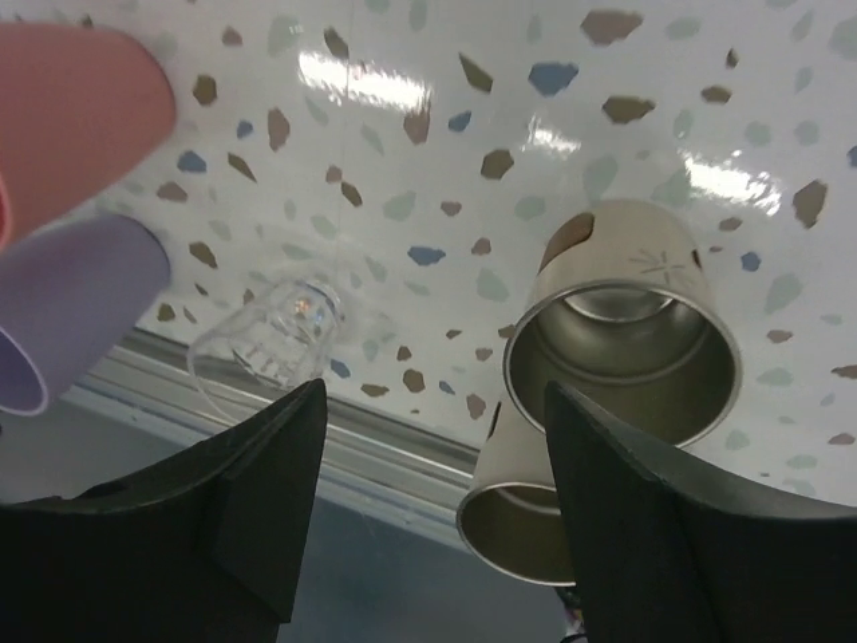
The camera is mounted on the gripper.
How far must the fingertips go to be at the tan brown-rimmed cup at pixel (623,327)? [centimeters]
14
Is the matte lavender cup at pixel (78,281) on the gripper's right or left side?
left
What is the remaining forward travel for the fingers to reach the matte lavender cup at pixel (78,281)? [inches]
4
